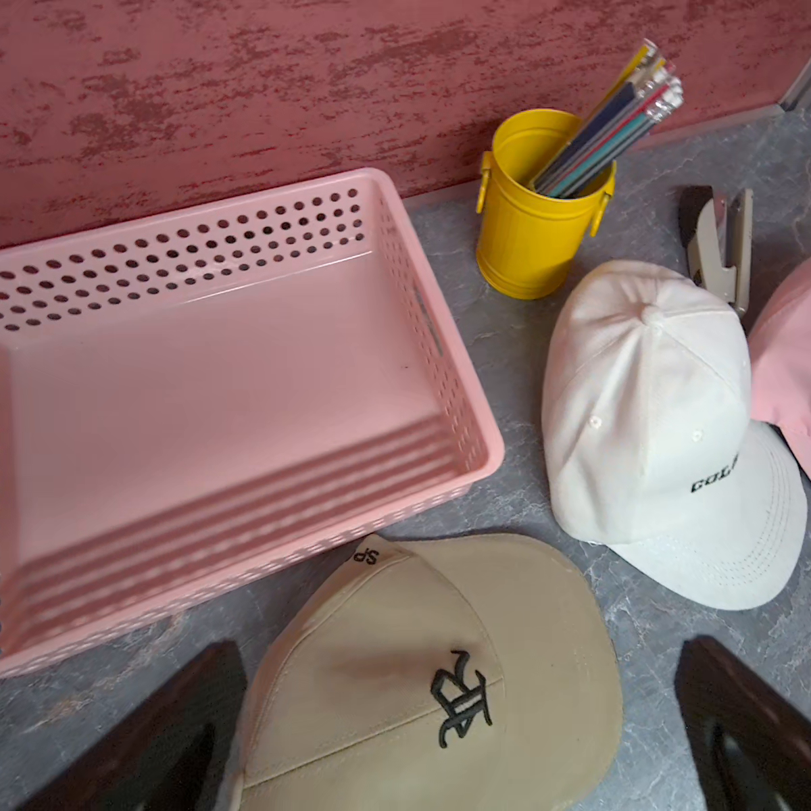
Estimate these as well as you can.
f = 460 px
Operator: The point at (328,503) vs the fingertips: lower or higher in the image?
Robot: Higher.
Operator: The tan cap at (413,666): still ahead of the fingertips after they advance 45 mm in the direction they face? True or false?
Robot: True
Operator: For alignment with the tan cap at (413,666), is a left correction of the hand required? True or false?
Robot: True
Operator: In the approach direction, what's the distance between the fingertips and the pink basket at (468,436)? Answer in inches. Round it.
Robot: Approx. 9 in.
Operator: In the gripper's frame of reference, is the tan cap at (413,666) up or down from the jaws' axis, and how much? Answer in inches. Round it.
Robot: Down by 6 in.
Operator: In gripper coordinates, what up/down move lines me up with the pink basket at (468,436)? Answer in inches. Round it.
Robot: Down by 3 in.
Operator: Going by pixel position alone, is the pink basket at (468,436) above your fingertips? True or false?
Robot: True.
